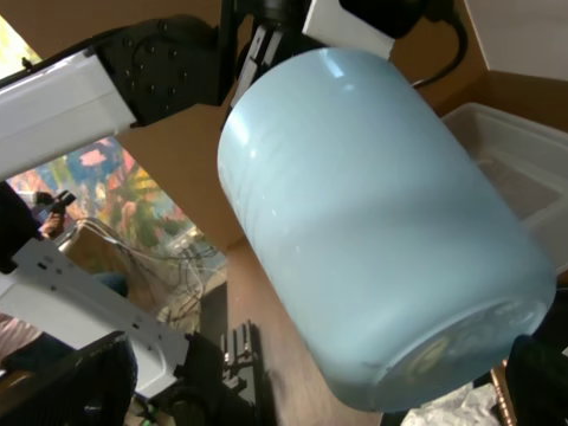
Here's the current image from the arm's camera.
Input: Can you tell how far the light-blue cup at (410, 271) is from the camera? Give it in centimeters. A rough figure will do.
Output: approx. 8 cm
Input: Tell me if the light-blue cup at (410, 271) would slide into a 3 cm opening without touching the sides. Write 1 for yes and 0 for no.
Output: 0
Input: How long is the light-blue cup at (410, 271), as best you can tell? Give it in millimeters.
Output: approx. 99 mm
